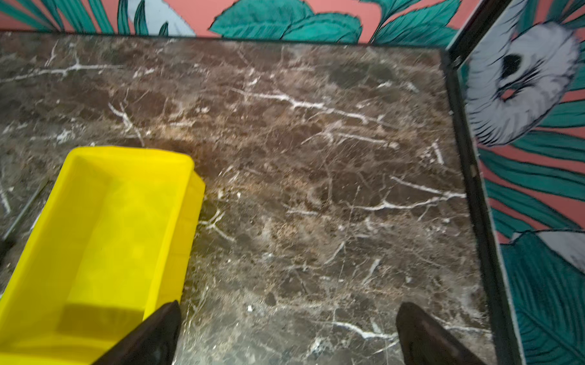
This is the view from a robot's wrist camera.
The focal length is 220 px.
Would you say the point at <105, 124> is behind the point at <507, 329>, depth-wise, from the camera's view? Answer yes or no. yes
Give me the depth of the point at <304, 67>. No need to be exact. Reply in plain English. The point at <304, 67> sits about 17 inches away.
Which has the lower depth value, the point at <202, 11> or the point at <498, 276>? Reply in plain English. That's the point at <498, 276>.
